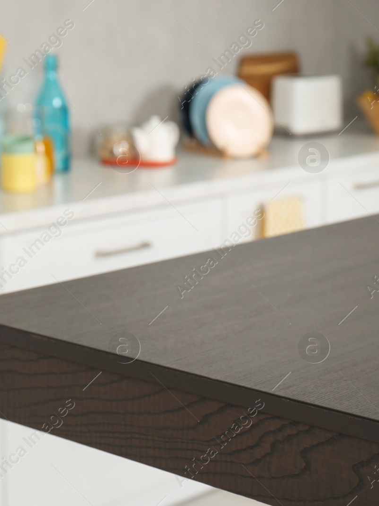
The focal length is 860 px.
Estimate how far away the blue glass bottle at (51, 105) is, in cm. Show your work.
Edge pixels: (50, 53), (56, 172)
Actual span ≈ 33.3 cm
Apparent span = √((56 − 50)² + (172 − 53)²) = 119 px
Depth = focal length × actual span / apparent span = 860 × 33.3 / 119 = 240.7 cm
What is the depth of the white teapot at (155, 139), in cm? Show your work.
Edge pixels: (131, 135), (179, 135)
Actual span ≈ 14.2 cm
Apparent span = 179 − 131 = 48 px
Depth = focal length × actual span / apparent span = 860 × 14.2 / 48 = 254.4 cm
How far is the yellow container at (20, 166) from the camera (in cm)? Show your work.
Edge pixels: (18, 134), (18, 192)
Actual span ≈ 14.2 cm
Apparent span = 192 − 134 = 58 px
Depth = focal length × actual span / apparent span = 860 × 14.2 / 58 = 210.6 cm
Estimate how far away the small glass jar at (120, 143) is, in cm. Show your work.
Edge pixels: (96, 151), (137, 151)
Actual span ≈ 12.3 cm
Apparent span = 137 − 96 = 41 px
Depth = focal length × actual span / apparent span = 860 × 12.3 / 41 = 258.0 cm
